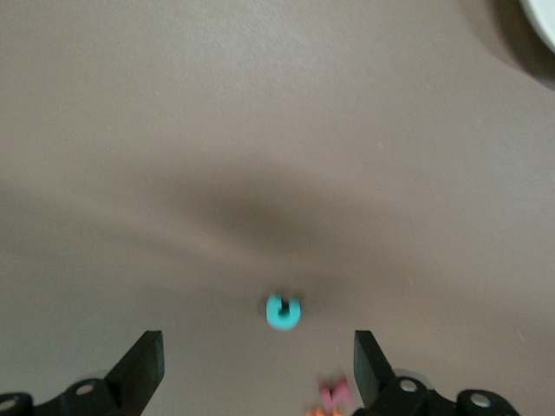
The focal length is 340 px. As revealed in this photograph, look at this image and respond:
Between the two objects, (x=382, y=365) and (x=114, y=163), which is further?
(x=114, y=163)

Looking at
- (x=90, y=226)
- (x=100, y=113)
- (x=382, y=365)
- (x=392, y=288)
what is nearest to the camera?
(x=382, y=365)

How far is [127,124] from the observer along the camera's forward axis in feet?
0.670

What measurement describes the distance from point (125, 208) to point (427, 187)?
8.02 inches

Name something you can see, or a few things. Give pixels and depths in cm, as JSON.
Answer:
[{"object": "pink letter", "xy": [334, 394], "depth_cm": 27.6}, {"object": "brown table", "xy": [260, 113], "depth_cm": 20.8}]

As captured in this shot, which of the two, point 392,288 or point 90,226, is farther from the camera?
point 392,288

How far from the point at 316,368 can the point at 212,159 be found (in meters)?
0.184

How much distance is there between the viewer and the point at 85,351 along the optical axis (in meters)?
0.250

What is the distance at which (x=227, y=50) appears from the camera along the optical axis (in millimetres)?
196

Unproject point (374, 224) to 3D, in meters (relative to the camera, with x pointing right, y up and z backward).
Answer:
(0.066, -0.009, -0.235)

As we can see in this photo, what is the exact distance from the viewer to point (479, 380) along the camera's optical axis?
0.940ft

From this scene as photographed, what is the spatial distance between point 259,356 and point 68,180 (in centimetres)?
18.6

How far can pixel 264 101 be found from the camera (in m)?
0.206

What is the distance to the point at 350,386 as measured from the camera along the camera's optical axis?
277mm

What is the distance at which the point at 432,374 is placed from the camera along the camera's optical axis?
28.1 centimetres

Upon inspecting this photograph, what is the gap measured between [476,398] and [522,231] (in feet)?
0.644

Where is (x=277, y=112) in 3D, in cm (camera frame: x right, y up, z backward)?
(-0.1, 6.2, -20.8)

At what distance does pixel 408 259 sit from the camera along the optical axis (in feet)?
0.806
